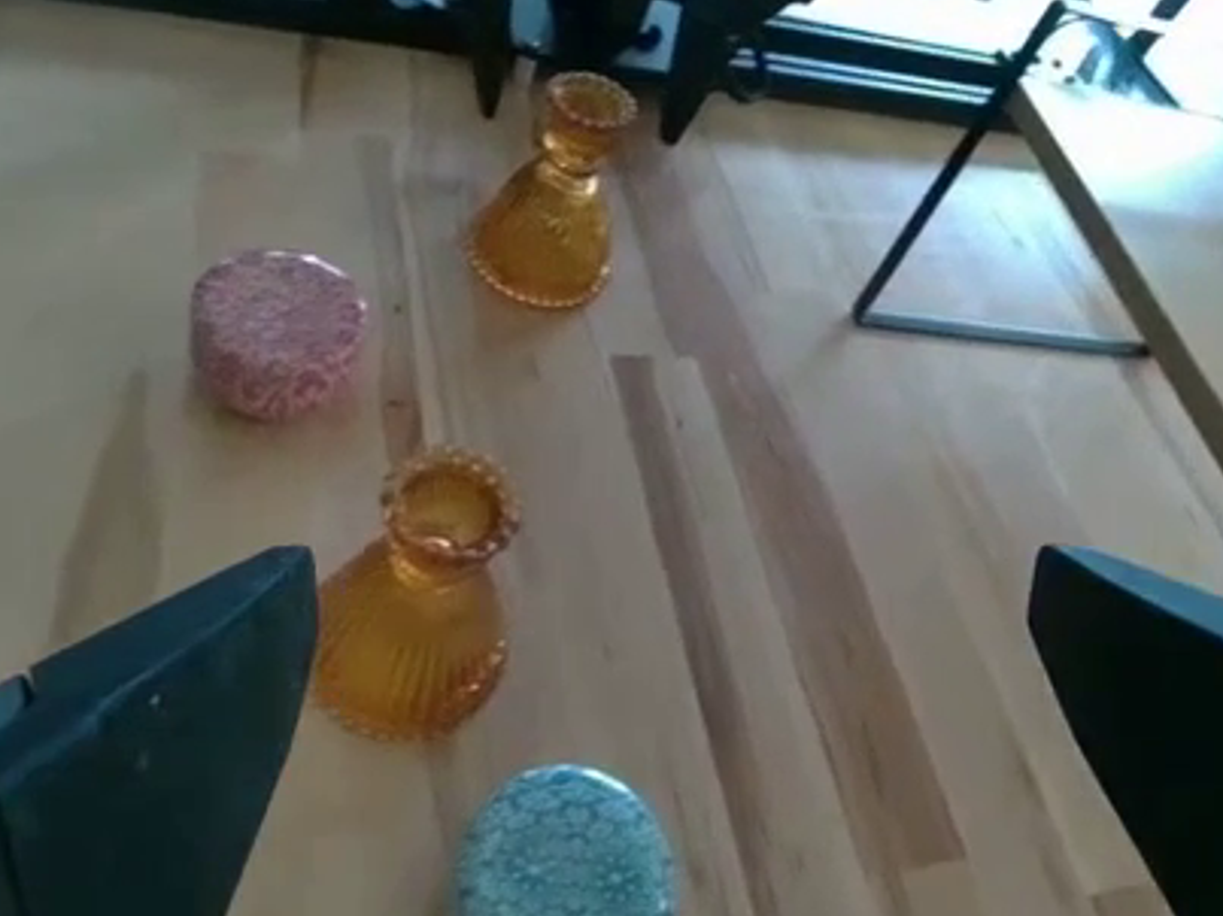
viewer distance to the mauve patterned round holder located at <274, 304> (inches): 14.2
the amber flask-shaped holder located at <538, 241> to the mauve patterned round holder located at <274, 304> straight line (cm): 12.9
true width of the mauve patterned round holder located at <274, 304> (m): 0.059
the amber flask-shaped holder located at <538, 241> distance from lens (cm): 44.4
